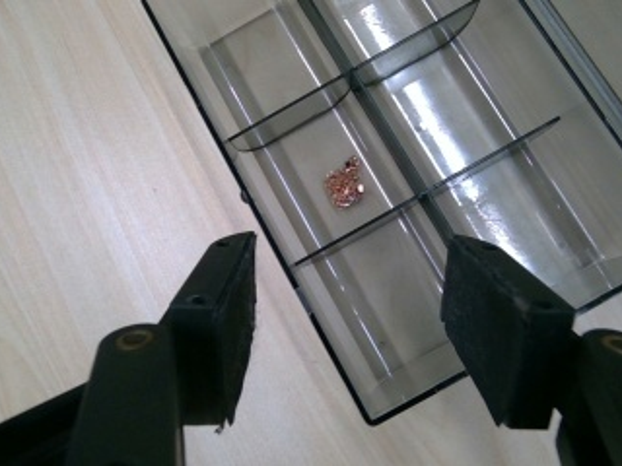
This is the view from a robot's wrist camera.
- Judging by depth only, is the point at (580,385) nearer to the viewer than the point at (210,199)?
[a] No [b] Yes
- b
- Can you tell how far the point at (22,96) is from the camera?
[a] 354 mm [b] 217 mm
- b
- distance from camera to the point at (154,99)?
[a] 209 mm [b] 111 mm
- a
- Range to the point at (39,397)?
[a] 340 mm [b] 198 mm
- b
